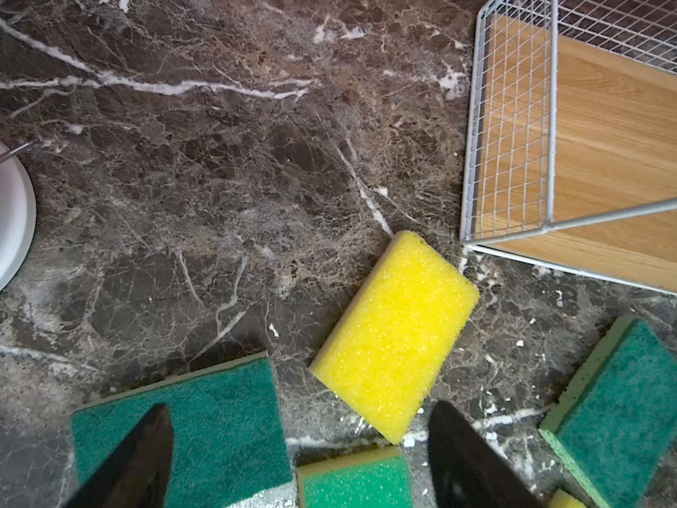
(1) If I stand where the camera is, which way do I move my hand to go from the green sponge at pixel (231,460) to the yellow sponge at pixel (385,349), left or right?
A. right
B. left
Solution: A
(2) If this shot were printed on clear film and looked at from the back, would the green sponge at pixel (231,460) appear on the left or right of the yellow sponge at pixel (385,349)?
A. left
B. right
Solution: B
